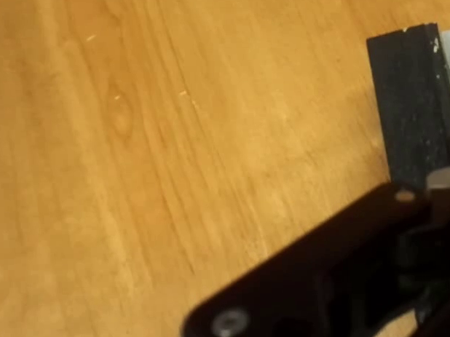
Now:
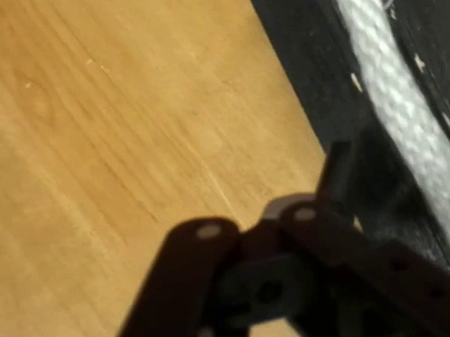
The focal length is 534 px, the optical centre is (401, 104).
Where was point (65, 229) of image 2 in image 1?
[99, 251]
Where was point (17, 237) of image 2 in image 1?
[49, 244]
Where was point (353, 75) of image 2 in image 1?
out of view
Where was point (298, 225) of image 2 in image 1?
on the gripper
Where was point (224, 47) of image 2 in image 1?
[317, 118]
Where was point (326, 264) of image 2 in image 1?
on the gripper
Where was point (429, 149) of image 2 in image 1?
out of view
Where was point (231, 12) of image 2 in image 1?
[334, 86]
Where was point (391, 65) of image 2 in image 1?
out of view
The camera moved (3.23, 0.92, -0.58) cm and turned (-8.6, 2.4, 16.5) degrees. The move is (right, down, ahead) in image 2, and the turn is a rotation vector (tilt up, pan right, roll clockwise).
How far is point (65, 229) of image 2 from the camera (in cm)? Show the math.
Same point in image 1: (99, 251)
Lens distortion: small
Corrected for the turn = (99, 251) rotated by (8.6, -2.4, -16.5) degrees = (125, 251)
Disparity in x = 125 - 65 = 60 px
Pixels from centre = 125 - 401 = -276 px
Depth = (focal length · move right - pixels from centre · move ahead) / disparity = (534 · 3.23 - (-276) · (-0.58)) / 60 = (1724.82 - 160.08) / 60 = 1564.74 / 60 = 26.1 cm
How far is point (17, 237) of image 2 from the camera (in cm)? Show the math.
Same point in image 1: (49, 244)
Lens distortion: small
Corrected for the turn = (49, 244) rotated by (8.6, -2.4, -16.5) degrees = (74, 259)
Disparity in x = 74 - 17 = 57 px
Pixels from centre = 74 - 401 = -327 px
Depth = (focal length · move right - pixels from centre · move ahead) / disparity = (534 · 3.23 - (-327) · (-0.58)) / 57 = (1724.82 - 189.66) / 57 = 1535.16 / 57 = 26.9 cm
